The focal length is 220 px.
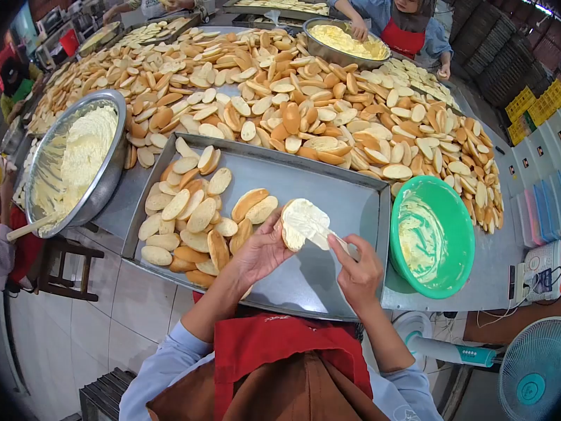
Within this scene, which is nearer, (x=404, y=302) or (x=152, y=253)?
(x=152, y=253)

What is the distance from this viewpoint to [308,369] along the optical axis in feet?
0.602

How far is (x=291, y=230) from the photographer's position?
331 mm

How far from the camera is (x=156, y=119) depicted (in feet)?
1.693

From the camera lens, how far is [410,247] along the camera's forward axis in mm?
473

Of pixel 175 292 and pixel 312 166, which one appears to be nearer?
pixel 312 166

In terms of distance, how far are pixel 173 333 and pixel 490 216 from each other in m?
1.053

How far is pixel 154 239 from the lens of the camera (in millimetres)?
441

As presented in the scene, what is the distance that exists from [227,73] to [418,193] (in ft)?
2.440

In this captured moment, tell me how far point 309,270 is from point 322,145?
0.322 metres

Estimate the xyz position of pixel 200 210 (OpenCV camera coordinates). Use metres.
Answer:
(-0.173, 0.000, 0.443)

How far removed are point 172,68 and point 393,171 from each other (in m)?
0.833

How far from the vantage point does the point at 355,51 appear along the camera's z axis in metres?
0.625

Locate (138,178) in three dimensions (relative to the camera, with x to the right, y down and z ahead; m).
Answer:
(-0.412, -0.089, 0.521)

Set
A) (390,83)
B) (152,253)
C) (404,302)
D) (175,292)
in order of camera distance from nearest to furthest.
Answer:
(152,253) → (404,302) → (390,83) → (175,292)

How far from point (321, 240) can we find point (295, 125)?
1.061 feet

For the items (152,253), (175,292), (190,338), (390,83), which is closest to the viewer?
(190,338)

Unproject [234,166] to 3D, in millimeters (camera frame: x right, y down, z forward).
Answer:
(-122, -117, 555)

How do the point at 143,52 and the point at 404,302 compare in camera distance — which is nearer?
the point at 404,302

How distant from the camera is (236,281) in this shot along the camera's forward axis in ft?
1.113

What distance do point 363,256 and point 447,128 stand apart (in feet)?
2.264

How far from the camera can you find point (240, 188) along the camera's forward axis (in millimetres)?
539

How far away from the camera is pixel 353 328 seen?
466mm
